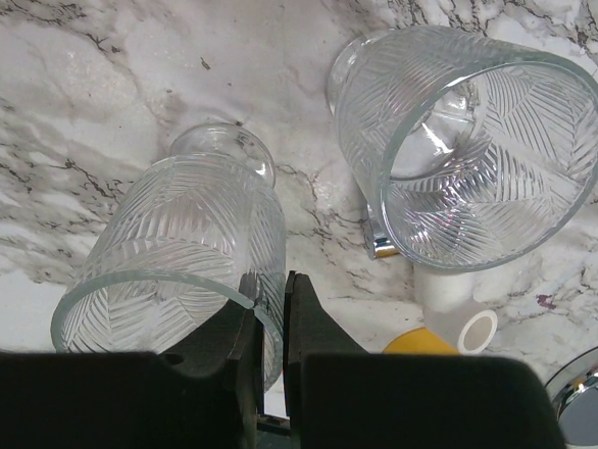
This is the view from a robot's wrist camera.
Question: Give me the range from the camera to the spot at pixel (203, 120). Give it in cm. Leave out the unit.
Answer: 21

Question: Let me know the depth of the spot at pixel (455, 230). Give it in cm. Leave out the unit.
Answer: 14

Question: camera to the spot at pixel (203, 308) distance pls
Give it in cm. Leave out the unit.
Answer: 15

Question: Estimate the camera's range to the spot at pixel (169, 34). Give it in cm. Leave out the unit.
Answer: 19

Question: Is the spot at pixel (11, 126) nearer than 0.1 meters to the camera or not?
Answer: no

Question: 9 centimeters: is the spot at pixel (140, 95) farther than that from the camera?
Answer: yes

